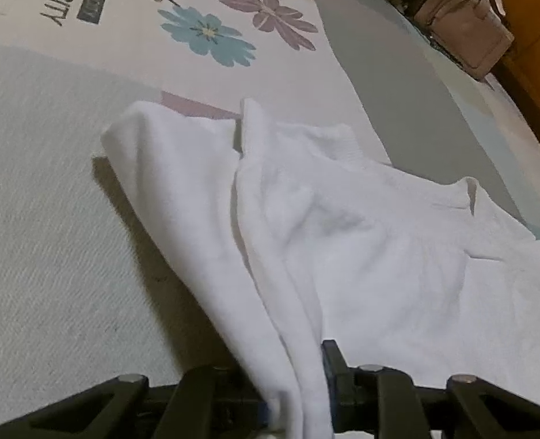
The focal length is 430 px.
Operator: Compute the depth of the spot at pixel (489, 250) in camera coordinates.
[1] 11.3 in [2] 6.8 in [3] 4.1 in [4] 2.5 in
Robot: [1]
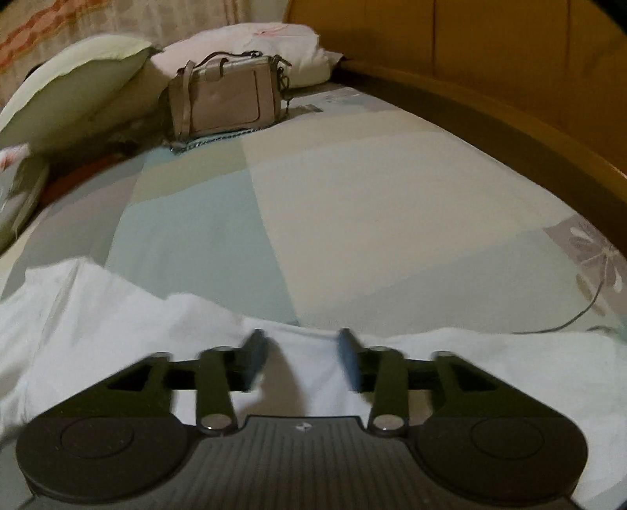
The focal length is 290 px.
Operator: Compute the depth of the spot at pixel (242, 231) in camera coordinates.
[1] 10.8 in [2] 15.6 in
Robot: [1]
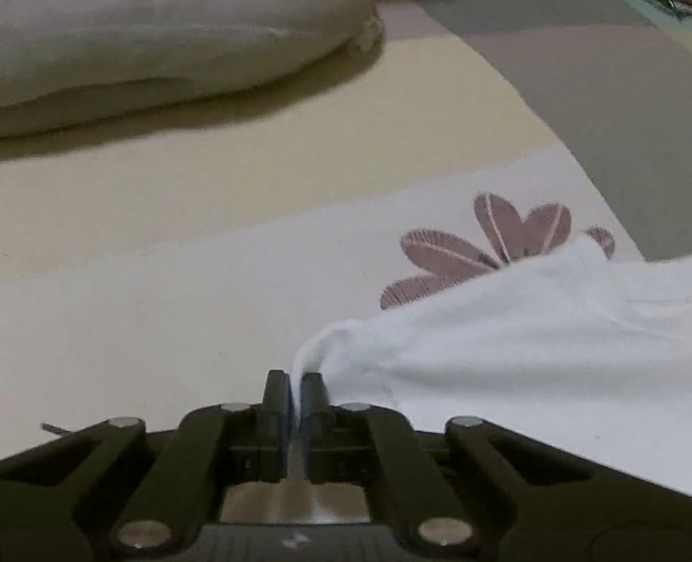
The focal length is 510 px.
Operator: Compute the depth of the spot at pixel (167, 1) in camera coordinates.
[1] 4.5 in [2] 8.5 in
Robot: [2]
